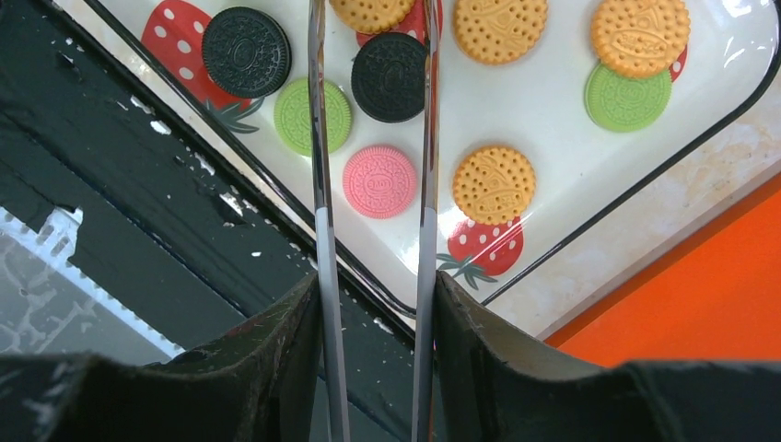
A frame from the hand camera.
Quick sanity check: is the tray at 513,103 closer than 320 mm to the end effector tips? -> Yes.
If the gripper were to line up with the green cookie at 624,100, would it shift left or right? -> That's right.
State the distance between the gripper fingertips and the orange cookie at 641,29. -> roughly 188 mm
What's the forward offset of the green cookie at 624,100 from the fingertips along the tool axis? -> 116 mm from the fingertips.
